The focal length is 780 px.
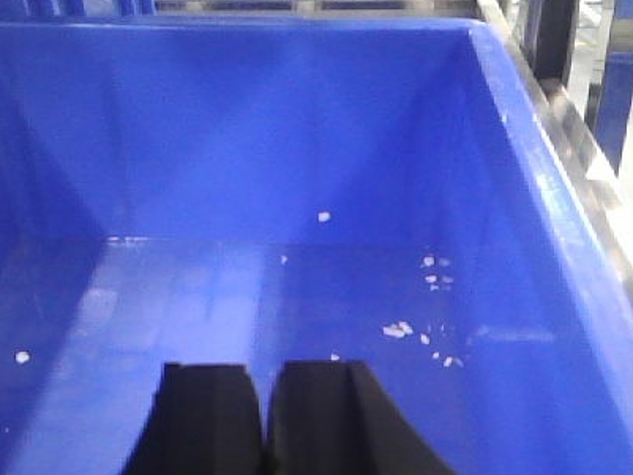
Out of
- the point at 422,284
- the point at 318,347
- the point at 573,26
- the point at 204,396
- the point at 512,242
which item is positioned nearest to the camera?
the point at 204,396

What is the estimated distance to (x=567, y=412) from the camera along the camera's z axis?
0.919 ft

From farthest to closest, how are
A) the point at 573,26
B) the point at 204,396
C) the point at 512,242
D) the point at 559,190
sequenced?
the point at 573,26 → the point at 512,242 → the point at 559,190 → the point at 204,396

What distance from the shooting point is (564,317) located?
0.285 meters

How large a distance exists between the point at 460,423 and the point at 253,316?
146 mm

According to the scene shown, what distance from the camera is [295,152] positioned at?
0.535 meters

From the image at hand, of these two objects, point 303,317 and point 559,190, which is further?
point 303,317

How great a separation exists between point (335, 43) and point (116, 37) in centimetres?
14.1

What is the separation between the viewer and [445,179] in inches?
20.50

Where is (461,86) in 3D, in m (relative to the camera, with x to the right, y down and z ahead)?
(0.089, -0.093, 0.484)

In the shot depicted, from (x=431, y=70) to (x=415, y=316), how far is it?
0.159 meters

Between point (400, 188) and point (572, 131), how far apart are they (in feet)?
0.966

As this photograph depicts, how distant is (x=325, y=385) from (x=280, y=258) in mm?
457

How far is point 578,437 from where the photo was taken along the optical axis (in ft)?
0.881

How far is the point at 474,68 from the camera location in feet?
1.493

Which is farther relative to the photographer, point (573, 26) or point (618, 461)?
point (573, 26)

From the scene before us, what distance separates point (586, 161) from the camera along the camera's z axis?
709mm

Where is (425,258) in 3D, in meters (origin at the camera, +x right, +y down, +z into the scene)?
(0.077, 0.014, 0.561)

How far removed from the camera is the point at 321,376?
10.6cm

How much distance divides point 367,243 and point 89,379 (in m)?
0.219

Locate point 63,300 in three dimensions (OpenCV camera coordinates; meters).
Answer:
(-0.169, 0.042, 0.518)

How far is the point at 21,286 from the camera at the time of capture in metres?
0.529
